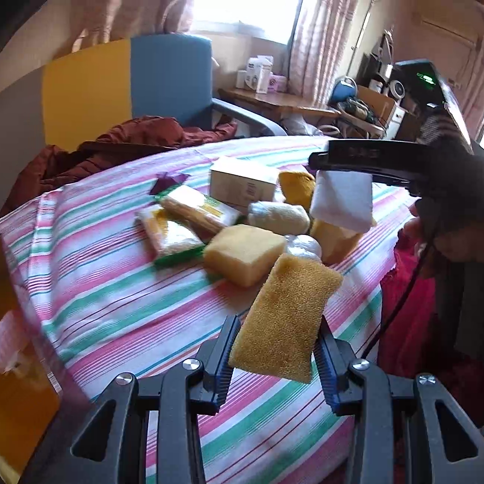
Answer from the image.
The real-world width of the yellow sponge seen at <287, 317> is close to 3.2 centimeters.
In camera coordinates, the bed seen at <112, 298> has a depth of 18.7 centimeters.
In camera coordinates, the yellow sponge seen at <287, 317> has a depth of 10.0 centimeters.
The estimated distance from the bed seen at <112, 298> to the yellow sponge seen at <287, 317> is 19.1 centimeters.
